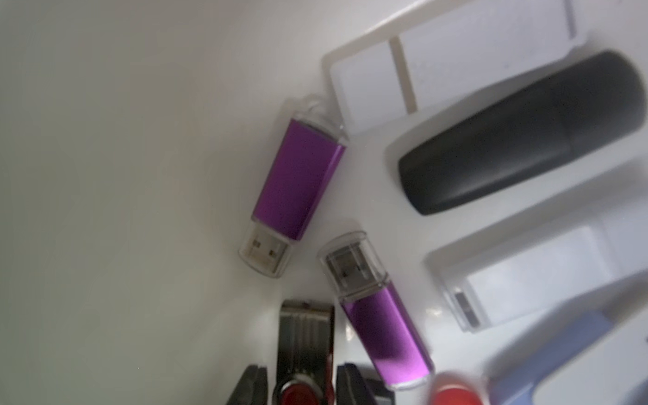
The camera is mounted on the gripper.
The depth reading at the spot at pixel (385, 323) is 9.7 cm.
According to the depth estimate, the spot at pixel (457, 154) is 8.1 cm from the camera.
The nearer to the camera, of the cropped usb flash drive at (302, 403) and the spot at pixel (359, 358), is the cropped usb flash drive at (302, 403).
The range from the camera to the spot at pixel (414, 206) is 8.8 cm.
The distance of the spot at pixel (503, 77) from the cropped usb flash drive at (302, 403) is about 9.6 cm.
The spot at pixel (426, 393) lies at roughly 11.1 cm from the camera.
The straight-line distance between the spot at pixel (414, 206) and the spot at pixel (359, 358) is 5.7 cm.
